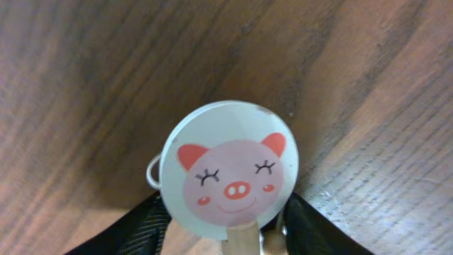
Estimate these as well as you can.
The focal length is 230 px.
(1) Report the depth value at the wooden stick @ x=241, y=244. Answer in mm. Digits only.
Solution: 86
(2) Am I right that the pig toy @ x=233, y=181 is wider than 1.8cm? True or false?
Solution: true
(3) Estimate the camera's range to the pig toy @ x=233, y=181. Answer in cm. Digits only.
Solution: 8.1
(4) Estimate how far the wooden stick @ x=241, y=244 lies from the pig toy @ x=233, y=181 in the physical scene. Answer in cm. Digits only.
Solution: 2.6
